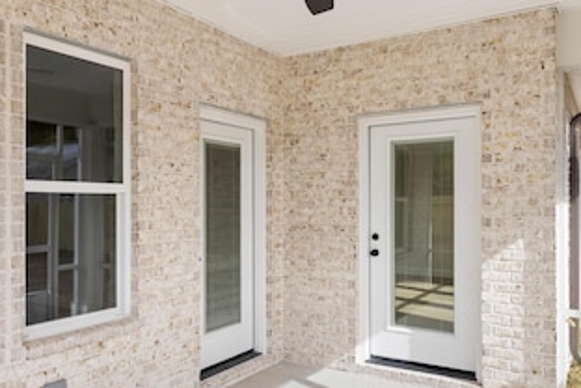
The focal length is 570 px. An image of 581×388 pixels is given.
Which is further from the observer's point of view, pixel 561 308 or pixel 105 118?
pixel 561 308

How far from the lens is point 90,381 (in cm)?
349

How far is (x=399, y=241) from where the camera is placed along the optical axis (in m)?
5.36

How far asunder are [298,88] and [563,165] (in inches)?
94.5

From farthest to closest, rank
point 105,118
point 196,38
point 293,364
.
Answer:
point 293,364 > point 196,38 > point 105,118

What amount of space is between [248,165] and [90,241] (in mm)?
2043

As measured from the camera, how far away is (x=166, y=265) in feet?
14.0

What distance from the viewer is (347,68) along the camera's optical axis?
17.9 ft

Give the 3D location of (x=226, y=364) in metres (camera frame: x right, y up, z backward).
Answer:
(-0.59, -1.54, -5.04)

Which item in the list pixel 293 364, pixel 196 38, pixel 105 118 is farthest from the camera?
pixel 293 364

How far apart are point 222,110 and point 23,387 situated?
2.83 meters

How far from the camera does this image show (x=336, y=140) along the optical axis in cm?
553

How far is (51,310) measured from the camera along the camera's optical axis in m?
3.42

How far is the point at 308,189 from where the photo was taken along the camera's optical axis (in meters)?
5.66

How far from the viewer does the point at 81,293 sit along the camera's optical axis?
12.0 ft

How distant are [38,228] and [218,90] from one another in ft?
6.98

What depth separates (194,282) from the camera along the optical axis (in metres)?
4.53

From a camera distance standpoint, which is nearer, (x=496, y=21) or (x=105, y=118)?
(x=105, y=118)

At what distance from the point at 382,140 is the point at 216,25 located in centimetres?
182

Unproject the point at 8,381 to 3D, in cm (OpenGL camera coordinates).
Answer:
(-157, -104, -296)

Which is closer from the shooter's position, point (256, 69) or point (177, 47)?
point (177, 47)

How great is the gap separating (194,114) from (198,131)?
14cm

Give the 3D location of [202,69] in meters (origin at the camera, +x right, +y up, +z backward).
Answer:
(-0.74, 1.01, -4.71)
